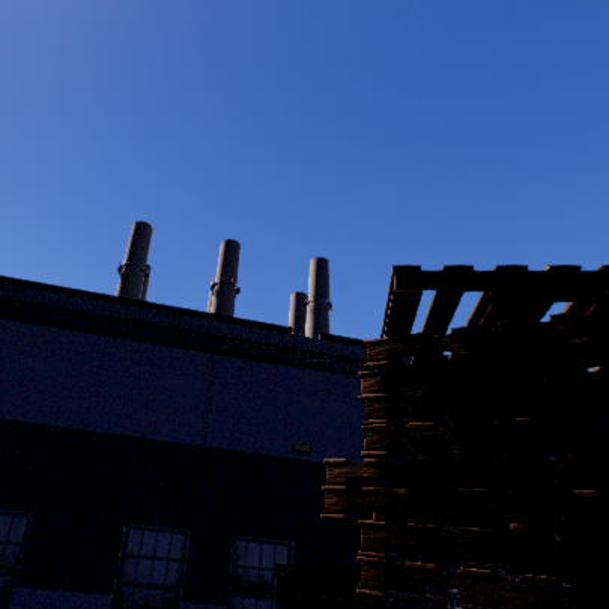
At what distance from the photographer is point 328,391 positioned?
13124 mm

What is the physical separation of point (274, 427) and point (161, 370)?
3.27m

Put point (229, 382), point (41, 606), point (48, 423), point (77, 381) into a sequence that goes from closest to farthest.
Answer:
point (41, 606) → point (48, 423) → point (77, 381) → point (229, 382)

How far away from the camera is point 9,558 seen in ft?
29.2

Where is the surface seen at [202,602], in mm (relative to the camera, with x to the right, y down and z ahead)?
(-2232, 6573, 9546)

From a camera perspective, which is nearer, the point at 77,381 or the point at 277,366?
the point at 77,381

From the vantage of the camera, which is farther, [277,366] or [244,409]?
[277,366]

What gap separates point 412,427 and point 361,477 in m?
0.50

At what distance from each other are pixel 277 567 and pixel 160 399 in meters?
5.52

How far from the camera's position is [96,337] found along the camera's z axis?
11.8 meters

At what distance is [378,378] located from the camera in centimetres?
358

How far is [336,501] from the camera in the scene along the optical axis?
3245 mm

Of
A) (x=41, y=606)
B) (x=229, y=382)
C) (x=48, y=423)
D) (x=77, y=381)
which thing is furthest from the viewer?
(x=229, y=382)

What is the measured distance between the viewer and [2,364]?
10693mm

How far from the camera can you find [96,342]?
462 inches

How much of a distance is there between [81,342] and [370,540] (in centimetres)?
1060

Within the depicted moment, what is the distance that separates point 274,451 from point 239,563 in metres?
2.77

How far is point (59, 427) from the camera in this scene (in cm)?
1041

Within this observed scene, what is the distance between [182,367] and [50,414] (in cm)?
341

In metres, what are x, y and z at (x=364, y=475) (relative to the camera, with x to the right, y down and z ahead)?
(0.40, 1.20, 3.24)

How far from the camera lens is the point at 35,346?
36.6ft

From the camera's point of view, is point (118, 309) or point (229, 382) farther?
point (229, 382)

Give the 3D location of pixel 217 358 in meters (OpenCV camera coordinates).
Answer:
(-2.37, 1.53, 12.56)
